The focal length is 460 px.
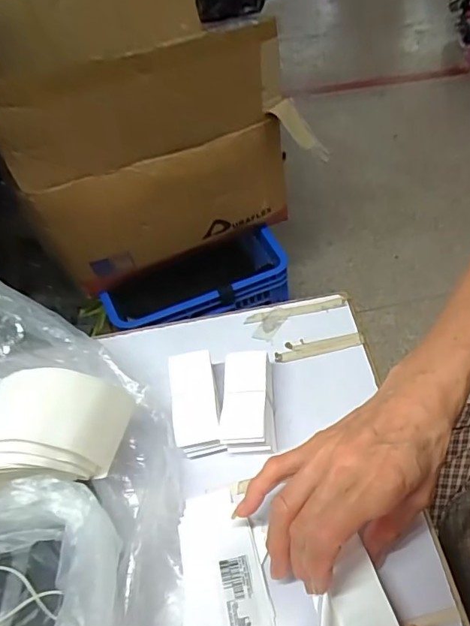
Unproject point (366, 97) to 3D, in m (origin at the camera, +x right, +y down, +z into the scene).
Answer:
(0.579, -0.850, 2.113)

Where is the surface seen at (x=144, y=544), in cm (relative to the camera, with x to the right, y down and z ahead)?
(-5.5, 14.6, 27.9)

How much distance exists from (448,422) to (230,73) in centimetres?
83.9

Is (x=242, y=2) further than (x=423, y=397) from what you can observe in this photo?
Yes

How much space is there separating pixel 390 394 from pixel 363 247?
52.16 inches

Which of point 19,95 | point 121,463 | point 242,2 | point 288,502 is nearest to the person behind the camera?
point 288,502

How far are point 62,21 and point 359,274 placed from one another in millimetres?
865

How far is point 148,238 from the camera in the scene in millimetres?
1076

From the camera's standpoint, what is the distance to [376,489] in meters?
0.212

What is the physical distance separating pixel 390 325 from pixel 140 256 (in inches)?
27.56

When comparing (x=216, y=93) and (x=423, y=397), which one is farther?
(x=216, y=93)

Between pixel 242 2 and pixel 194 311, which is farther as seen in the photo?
pixel 242 2

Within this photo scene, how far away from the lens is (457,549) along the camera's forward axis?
307 mm

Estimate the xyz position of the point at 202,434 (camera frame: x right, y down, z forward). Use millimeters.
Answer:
(-22, 98, 356)

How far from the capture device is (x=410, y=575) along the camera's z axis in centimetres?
25.4

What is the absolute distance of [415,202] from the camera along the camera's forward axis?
5.365 feet

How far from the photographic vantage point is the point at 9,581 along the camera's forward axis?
10.73 inches

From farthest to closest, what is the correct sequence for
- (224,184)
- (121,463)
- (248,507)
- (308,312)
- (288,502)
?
1. (224,184)
2. (308,312)
3. (121,463)
4. (248,507)
5. (288,502)

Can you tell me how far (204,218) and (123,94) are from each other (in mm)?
258

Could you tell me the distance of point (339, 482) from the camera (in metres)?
0.227

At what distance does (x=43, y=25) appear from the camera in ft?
3.652

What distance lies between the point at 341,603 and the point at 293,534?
55mm

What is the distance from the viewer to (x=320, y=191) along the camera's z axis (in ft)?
5.401
